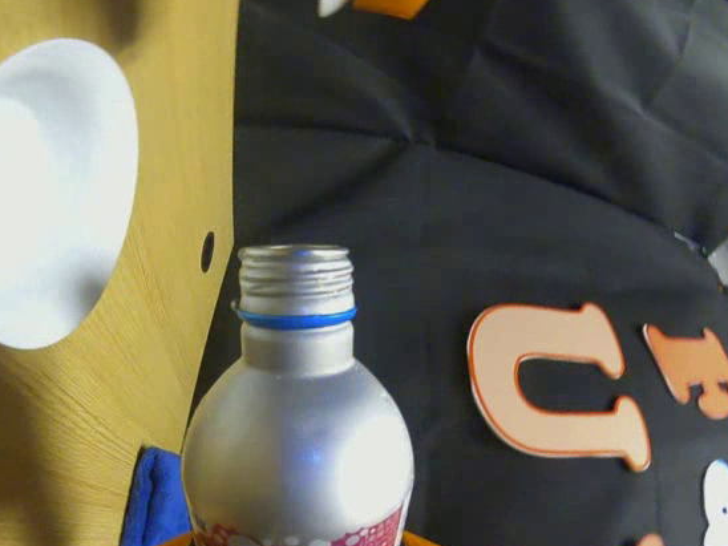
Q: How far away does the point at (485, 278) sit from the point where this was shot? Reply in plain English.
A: 698 mm from the camera.
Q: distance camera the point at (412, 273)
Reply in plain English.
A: I'd say 683 mm.
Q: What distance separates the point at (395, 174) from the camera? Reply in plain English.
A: The camera is 797 mm from the point at (395, 174).
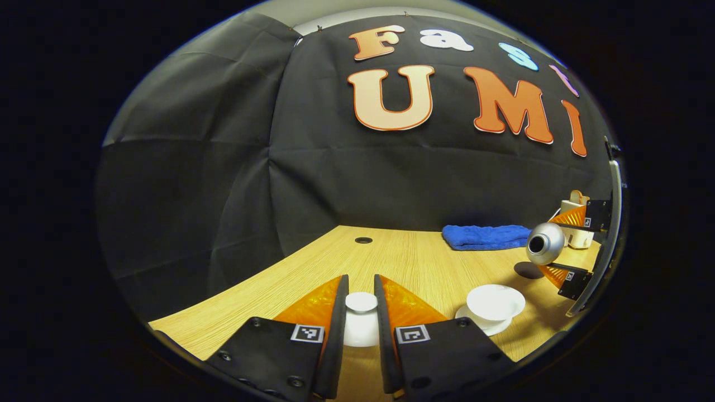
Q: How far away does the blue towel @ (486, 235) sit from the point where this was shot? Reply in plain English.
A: 462 mm from the camera.
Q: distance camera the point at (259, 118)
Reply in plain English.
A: I'd say 509 mm.
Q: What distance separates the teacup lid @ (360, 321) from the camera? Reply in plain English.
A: The camera is 85 mm from the teacup lid @ (360, 321).
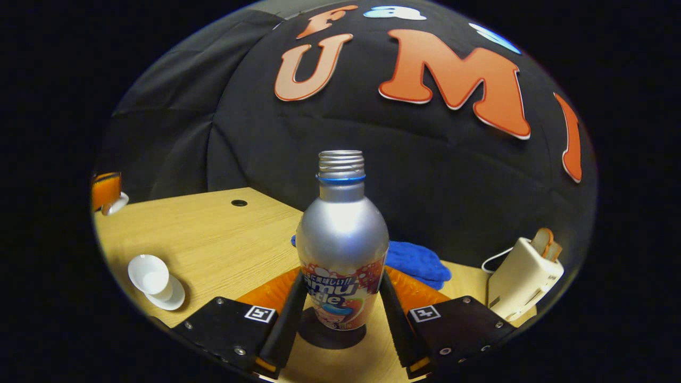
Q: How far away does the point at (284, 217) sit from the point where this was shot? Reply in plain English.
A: 468 mm from the camera.
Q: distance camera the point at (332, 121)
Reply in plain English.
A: I'd say 381 mm.
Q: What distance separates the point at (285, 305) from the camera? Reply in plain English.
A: The camera is 80 mm from the point at (285, 305).
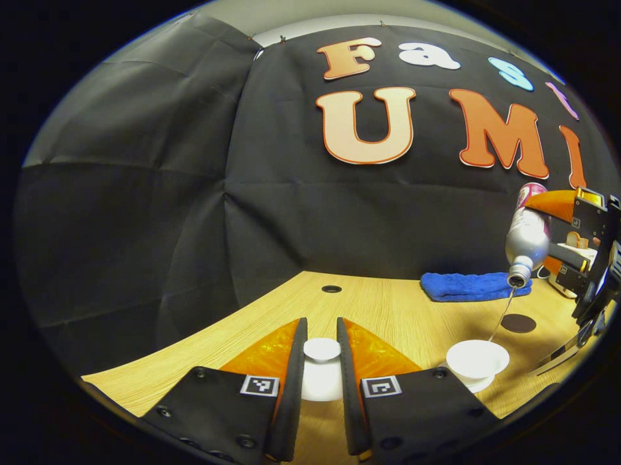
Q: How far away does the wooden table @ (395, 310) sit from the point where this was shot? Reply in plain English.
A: 410 mm from the camera.
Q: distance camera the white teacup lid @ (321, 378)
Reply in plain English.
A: I'd say 78 mm.
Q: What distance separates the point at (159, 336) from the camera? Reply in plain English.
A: The camera is 388 mm from the point at (159, 336).
